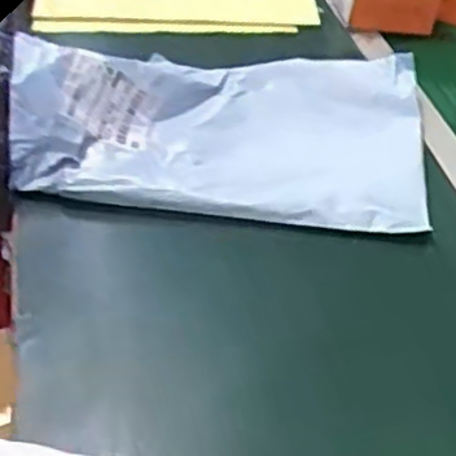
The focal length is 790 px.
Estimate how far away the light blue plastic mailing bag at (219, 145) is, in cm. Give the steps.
Endpoints: (9, 124), (422, 146)
Real size ~ 39.8 cm
Size in the image = sqrt((422 - 9)**2 + (146 - 124)**2) = 414 px
Depth = focal length * real size / size in the image = 790 * 39.8 / 414 = 75.9 cm
